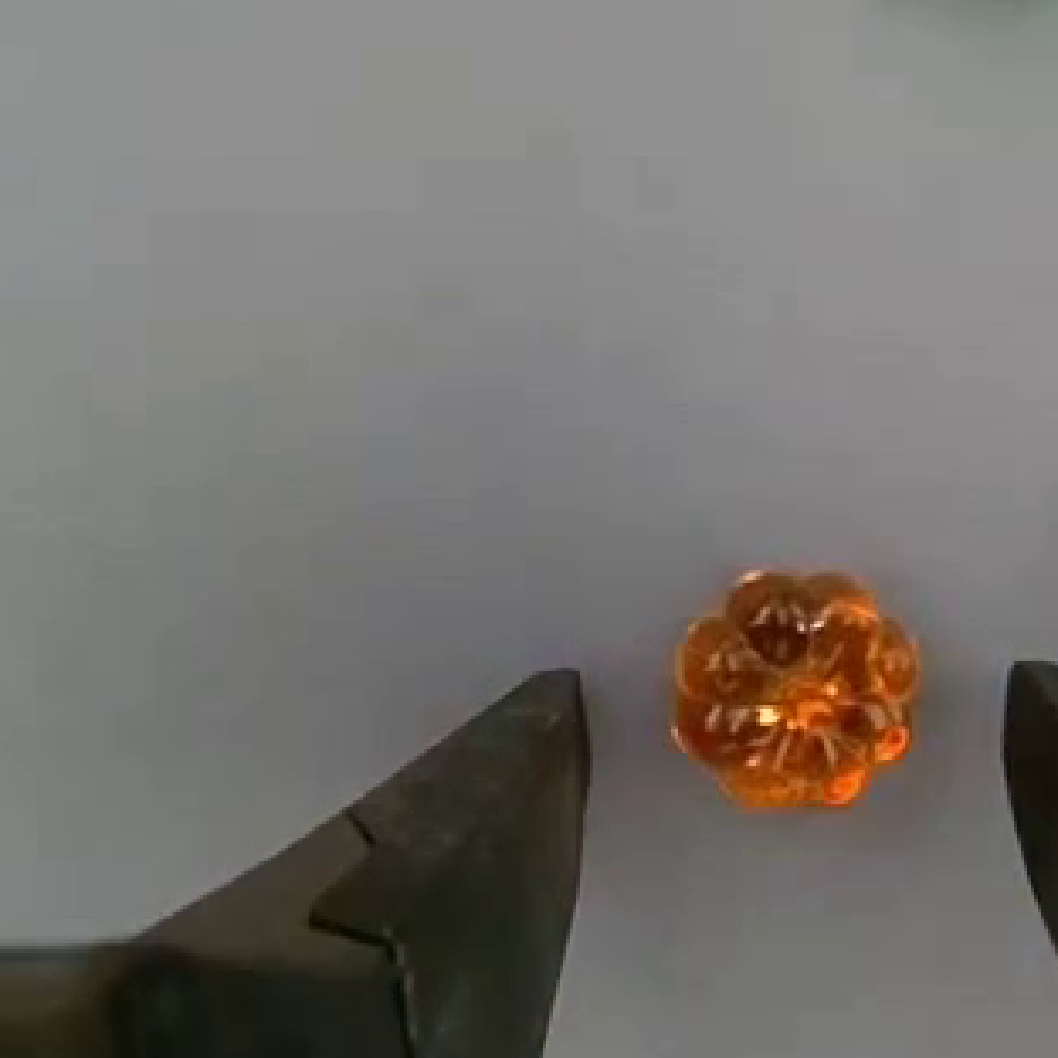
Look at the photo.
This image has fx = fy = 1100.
How far should the jaws open to grab the orange pumpkin trinket @ 795,690? -> Width-wise, the orange pumpkin trinket @ 795,690 comes in at 2.2 cm.
Tell me the distance from the camera to the orange pumpkin trinket @ 795,690. -> The distance from the camera to the orange pumpkin trinket @ 795,690 is 9.9 cm.
